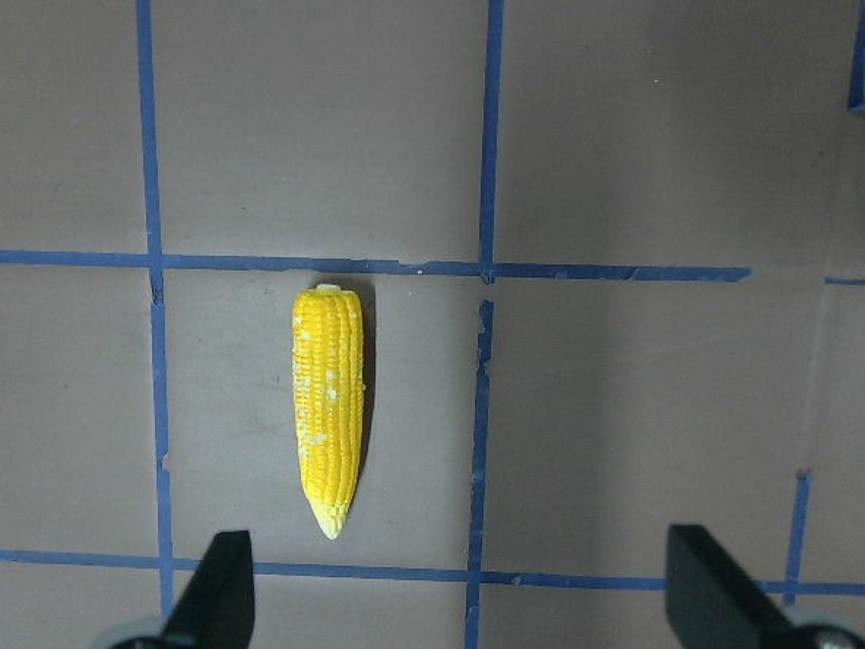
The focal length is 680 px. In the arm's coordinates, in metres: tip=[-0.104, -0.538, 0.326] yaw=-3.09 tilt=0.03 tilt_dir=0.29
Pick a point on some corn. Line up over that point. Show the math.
Corn: at (328, 312)
Going straight down, the gripper lands at: (436, 325)
Gap right in the image: about -0.071 m
Gap up in the image: about 0.018 m
Image right, in the arm's axes = (cos(yaw), sin(yaw)) = (cos(-3.09), sin(-3.09)) = (-0.999, -0.052)
Image up, in the arm's axes = (-sin(yaw), cos(yaw)) = (0.052, -0.999)
Move = gap right * image right + gap up * image up = -0.071 * (-0.999, -0.052) + 0.018 * (0.052, -0.999) = (0.072, -0.014) m
Target = tip + move = (-0.104, -0.538) + (0.072, -0.014) = (-0.032, -0.552) m
Length of the move = sqrt(0.072^2 + (-0.014)^2) = 0.073 m
Lined up already (within 0.02 m)? 0.073 >= 0.02, so no
